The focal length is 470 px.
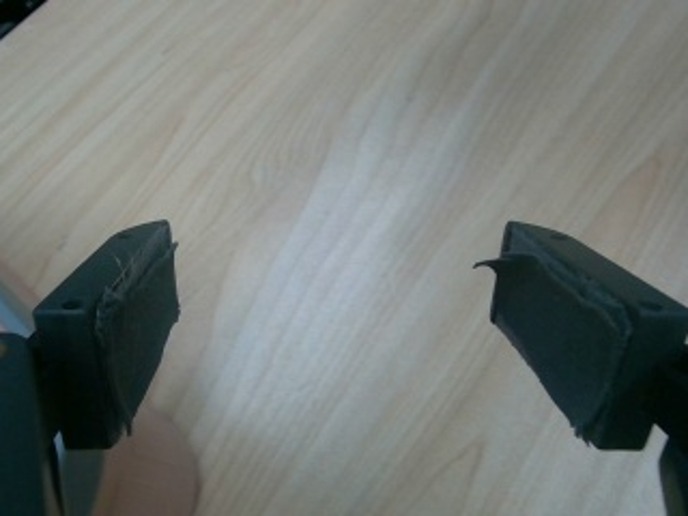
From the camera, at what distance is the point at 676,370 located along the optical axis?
2.91 inches

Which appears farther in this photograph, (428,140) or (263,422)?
(428,140)

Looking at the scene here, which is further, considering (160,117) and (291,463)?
(160,117)

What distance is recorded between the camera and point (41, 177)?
0.278 m

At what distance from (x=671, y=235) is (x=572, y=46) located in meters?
0.115

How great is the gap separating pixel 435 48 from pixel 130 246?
23.3cm

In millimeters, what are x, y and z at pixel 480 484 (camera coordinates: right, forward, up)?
(46, 161, -77)

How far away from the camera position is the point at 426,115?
244 millimetres

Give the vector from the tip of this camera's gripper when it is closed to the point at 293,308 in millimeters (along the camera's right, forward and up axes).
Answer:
(-22, 91, -16)

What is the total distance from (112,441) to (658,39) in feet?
0.947

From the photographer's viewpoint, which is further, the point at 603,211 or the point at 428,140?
the point at 428,140

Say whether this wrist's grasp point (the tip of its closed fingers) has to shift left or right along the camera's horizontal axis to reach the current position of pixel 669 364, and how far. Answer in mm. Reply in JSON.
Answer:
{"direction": "right", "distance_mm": 49}

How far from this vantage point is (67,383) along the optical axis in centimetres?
6.8

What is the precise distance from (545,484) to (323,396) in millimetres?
80

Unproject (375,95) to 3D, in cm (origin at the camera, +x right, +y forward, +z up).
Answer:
(1.6, 25.8, 8.9)

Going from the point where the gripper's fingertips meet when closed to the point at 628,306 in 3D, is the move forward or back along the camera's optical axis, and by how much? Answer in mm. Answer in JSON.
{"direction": "back", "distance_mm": 39}

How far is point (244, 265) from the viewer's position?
220mm

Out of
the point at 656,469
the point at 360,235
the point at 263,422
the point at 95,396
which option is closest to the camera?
the point at 95,396

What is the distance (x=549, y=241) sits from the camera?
95mm

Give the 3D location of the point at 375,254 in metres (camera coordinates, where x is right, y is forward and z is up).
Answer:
(0.013, 0.210, 0.001)

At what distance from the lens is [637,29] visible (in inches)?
9.73

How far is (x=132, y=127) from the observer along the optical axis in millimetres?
284

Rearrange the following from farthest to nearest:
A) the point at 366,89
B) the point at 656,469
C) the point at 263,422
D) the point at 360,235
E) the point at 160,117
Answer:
the point at 160,117 > the point at 366,89 > the point at 360,235 > the point at 263,422 > the point at 656,469

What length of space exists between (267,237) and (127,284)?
148mm

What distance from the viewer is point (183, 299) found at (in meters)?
0.216

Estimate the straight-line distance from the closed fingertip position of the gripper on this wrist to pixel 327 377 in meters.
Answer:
0.085

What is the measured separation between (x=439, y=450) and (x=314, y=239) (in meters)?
0.104
